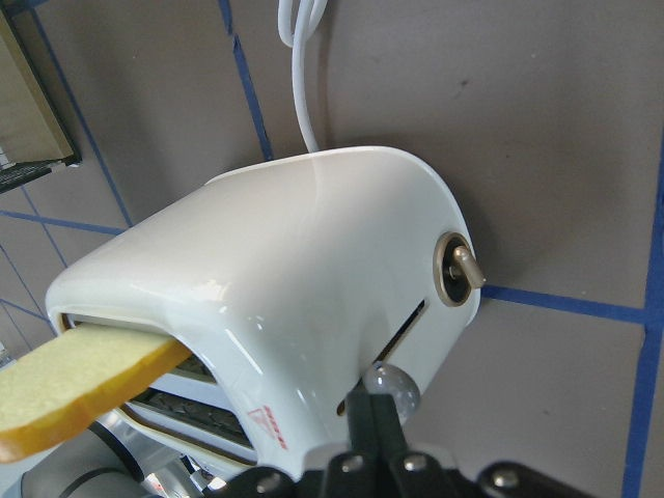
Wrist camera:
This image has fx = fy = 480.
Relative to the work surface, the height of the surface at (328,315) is 12.7 cm.
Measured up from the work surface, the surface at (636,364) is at 0.0 cm.
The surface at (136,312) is 16.1 cm above the work surface.
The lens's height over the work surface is 24.0 cm.
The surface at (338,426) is 15.0 cm above the work surface.
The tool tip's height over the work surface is 15.7 cm.
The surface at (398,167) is 3.0 cm above the work surface.
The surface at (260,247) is 12.1 cm above the work surface.
